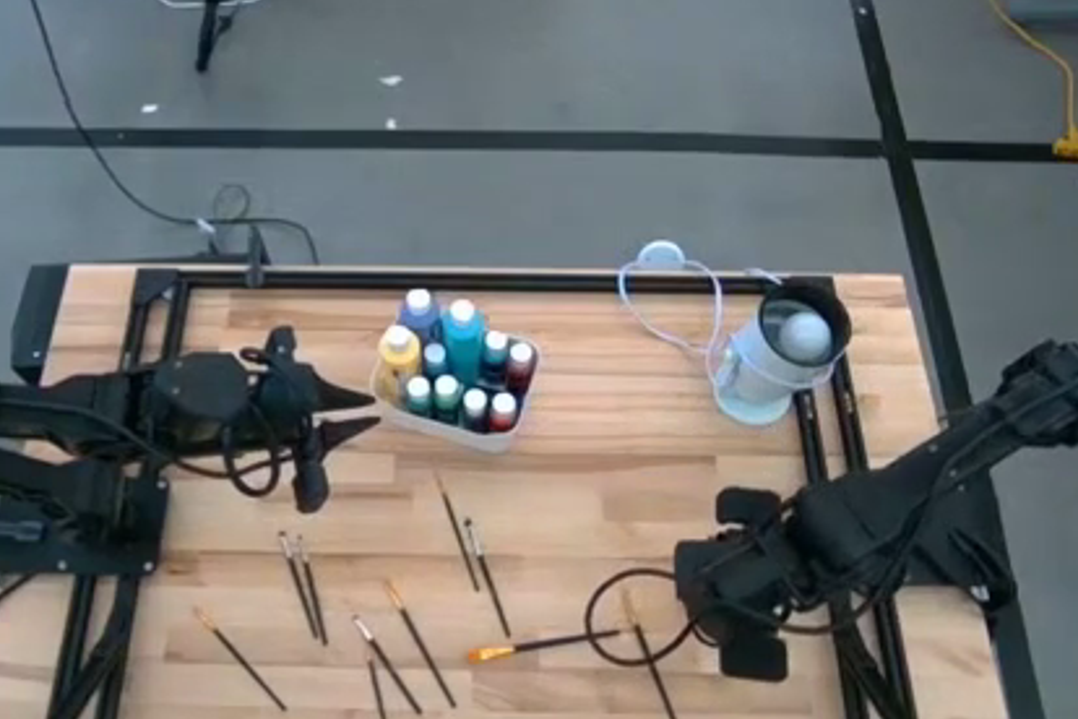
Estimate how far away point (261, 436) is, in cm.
77.0
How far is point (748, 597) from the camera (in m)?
0.679
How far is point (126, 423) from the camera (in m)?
0.719
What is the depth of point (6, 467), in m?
0.844
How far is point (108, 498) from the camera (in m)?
0.912
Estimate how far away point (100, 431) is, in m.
0.707
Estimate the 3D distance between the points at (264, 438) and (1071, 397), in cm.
69.6
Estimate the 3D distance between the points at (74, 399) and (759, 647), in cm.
65.7
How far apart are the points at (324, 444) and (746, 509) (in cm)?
42.2
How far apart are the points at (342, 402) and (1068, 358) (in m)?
0.647
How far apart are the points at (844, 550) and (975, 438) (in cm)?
13.6
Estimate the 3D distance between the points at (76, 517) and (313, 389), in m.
0.344
